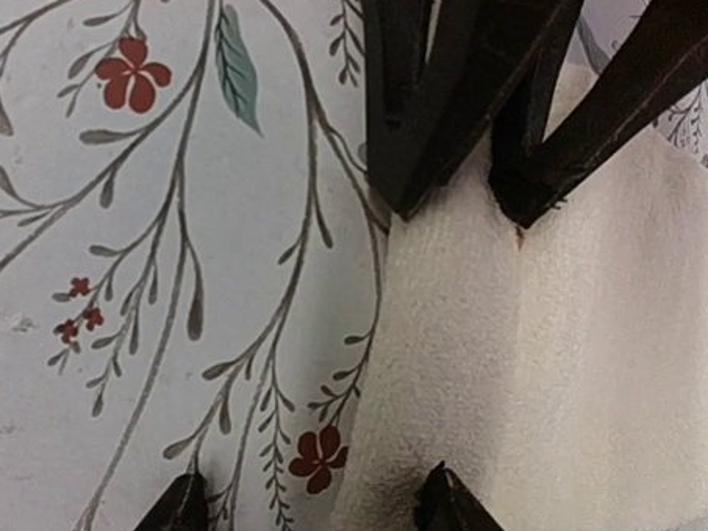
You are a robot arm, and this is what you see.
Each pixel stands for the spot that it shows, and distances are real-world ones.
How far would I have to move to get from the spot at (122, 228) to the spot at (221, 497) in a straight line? Approximately 5.7 centimeters.
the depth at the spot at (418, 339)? Approximately 10.2 centimeters.
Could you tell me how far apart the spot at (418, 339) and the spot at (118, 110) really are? Approximately 7.3 centimeters.
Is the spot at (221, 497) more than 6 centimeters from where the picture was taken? Yes.
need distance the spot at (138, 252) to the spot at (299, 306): Approximately 3.4 centimeters.
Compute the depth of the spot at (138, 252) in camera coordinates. Approximately 9.4 centimeters.
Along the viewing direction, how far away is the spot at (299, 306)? Approximately 10.8 centimeters.
